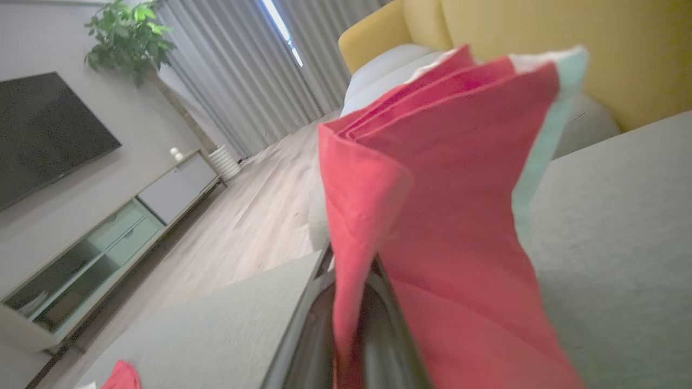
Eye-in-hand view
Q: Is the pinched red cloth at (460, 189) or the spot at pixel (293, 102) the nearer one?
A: It's the pinched red cloth at (460, 189).
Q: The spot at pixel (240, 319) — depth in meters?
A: The camera is 0.32 m from the spot at pixel (240, 319).
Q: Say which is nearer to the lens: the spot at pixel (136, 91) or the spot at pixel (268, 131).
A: I'd say the spot at pixel (136, 91).
